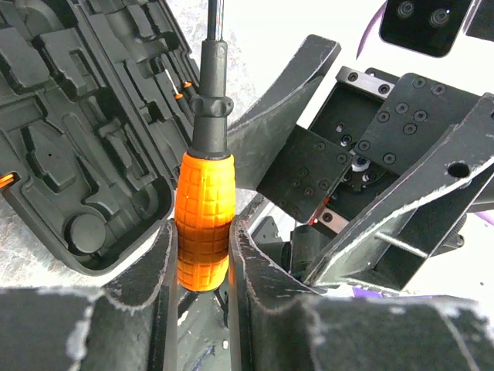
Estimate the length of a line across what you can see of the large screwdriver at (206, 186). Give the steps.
True size ≈ 10.4 cm
Opposite edges: (196, 291), (222, 37)
Apparent size = √((222 - 196)² + (291 - 37)²) = 255 px
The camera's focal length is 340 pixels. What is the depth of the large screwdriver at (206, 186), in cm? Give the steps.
Distance from the camera = focal length × true size / apparent size = 340 × 10.4 / 255 = 13.9 cm
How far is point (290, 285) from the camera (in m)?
0.078
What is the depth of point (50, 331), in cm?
3.3
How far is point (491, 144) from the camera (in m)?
0.137
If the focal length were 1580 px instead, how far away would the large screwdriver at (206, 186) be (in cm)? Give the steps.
Distance from the camera = focal length × true size / apparent size = 1580 × 10.4 / 255 = 64.4 cm
